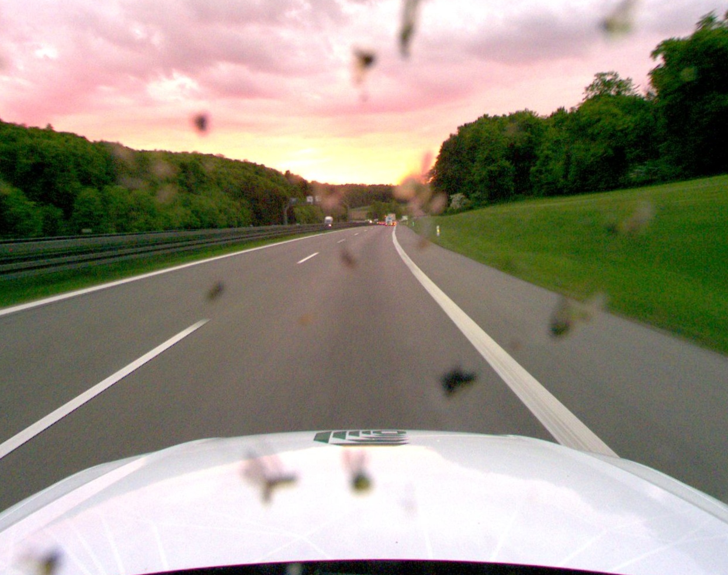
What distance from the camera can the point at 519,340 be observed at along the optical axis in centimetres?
726

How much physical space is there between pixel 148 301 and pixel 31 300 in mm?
2655

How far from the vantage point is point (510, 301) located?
1063 cm

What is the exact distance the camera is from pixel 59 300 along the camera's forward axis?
37.6 ft

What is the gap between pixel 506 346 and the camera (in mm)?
6924

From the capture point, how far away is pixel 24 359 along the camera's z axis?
6.59m

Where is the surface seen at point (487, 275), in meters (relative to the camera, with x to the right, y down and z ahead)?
(3.31, -0.38, 15.47)

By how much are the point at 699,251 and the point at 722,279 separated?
8.12ft

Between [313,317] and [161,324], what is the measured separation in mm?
2309

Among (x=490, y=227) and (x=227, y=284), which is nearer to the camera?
(x=227, y=284)

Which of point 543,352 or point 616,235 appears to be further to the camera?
point 616,235

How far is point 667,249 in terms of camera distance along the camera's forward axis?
12681 mm

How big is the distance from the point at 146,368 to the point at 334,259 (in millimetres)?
16284

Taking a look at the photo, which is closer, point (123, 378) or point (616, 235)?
point (123, 378)

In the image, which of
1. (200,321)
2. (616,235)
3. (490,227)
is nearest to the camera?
(200,321)

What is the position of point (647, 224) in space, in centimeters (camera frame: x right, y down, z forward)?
(759, -174, 1532)

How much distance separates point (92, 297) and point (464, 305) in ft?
25.3

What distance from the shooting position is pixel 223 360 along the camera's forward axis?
6366 millimetres

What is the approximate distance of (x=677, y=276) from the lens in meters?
11.1

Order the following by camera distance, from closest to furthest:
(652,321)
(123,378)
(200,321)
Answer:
(123,378) < (652,321) < (200,321)

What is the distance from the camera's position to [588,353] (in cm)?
657

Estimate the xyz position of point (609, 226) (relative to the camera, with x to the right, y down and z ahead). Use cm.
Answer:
(761, -194, 1771)

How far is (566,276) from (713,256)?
9.12ft
